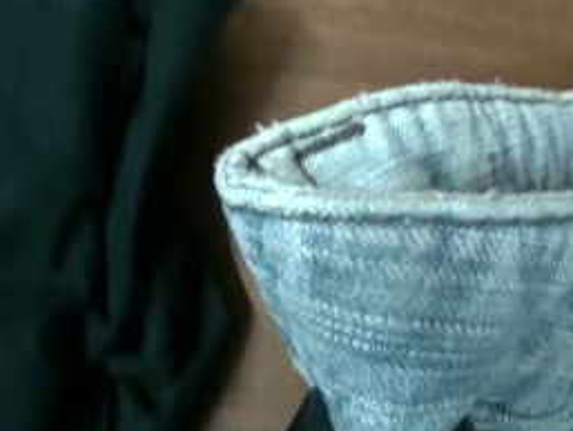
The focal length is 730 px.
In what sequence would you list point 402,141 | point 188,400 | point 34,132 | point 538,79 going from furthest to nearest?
point 538,79, point 188,400, point 34,132, point 402,141

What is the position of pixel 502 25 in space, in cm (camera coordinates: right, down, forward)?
(8.4, -7.4, 26.9)

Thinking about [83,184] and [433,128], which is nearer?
[433,128]

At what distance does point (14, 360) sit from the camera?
8.73 inches

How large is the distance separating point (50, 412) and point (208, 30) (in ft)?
0.39

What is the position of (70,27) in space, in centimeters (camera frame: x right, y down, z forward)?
(-6.1, -5.3, 21.3)

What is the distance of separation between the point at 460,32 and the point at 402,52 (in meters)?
0.02

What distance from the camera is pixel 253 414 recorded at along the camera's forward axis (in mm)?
261

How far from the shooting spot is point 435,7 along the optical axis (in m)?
0.27

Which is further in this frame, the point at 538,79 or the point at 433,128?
the point at 538,79

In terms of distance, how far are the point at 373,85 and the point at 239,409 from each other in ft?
0.41

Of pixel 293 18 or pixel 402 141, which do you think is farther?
pixel 293 18

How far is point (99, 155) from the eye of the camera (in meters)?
0.22

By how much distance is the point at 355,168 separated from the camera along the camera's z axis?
10.5 centimetres

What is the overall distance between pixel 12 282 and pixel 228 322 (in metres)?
0.07

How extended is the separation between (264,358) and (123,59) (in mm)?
113

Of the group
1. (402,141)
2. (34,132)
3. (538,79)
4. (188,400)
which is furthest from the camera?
(538,79)

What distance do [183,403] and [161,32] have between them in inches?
4.58

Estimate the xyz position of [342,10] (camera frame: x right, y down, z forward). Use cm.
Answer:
(2.1, -7.8, 27.1)

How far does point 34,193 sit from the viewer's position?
0.22 m

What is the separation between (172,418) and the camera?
23.9cm

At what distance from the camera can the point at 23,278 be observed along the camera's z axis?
0.733 ft

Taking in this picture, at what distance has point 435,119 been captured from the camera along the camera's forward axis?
108mm
